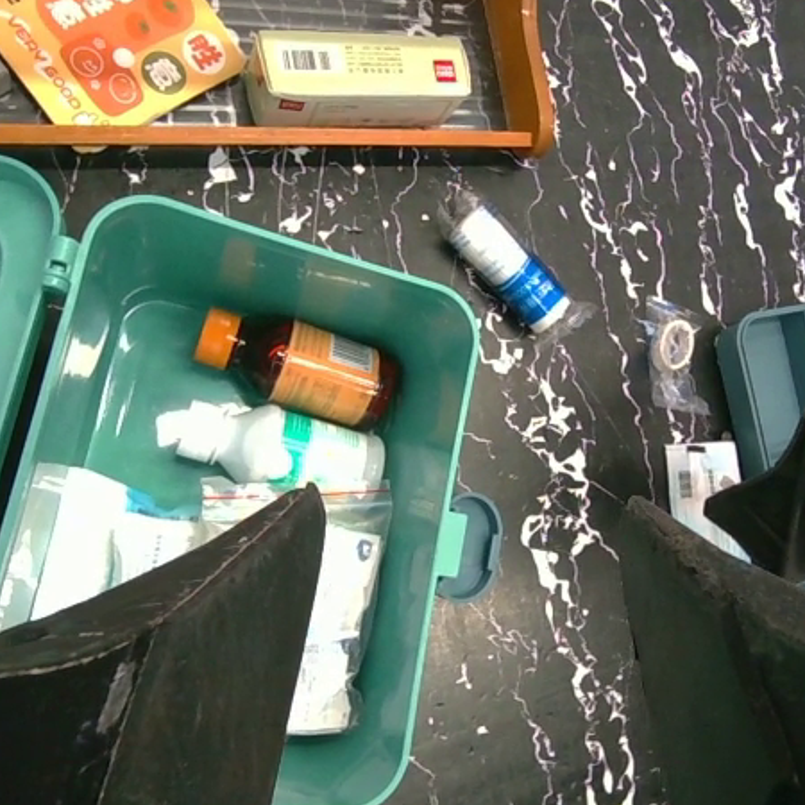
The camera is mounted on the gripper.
Input: I need to center on the white bottle at pixel (263, 444). Shift left or right?
A) right
B) left
Output: B
Input: From fingertips to the orange booklet at pixel (104, 54), what's the distance?
A) 7.7 in
B) 13.6 in
Output: B
Input: How much lateral travel brings the tool tip in line with the box at pixel (306, 77)?
A) right by 3.4 in
B) left by 3.4 in
Output: B
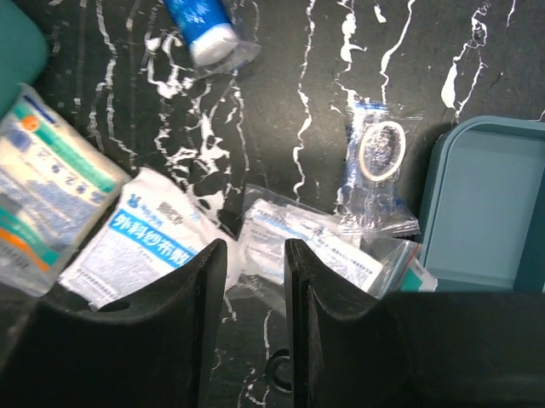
Input: I need to center on the white gauze packet at pixel (154, 233). Shift left or right?
A) left
B) right
Output: A
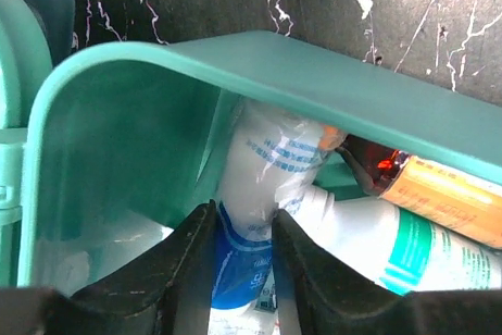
Input: I need to center on the white bottle at pixel (399, 249). Shift left or right?
A) left
B) right
Output: B
